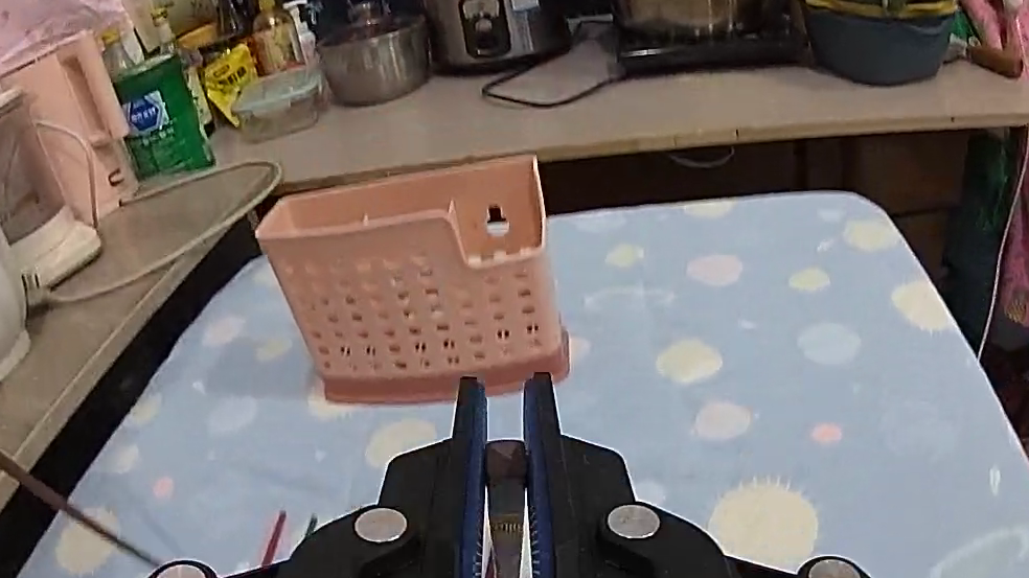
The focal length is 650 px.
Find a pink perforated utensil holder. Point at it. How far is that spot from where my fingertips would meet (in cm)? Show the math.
Where the fingertips would meet: at (511, 417), depth ≈ 12.9 cm
Pink perforated utensil holder: at (417, 283), depth ≈ 40.9 cm
Forward = object depth − fingertip depth = 40.9 − 12.9 = 28.0 cm
Right of the fingertips ≈ -5.7 cm
Down from the fingertips ≈ -0.8 cm
Total distance = √(forward² + right² + down²) = √(28.0² + (-5.7)² + (-0.8)²) = 28.6 cm
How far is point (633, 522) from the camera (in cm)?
7.2
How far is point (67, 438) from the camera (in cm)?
46.0
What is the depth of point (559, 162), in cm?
79.6
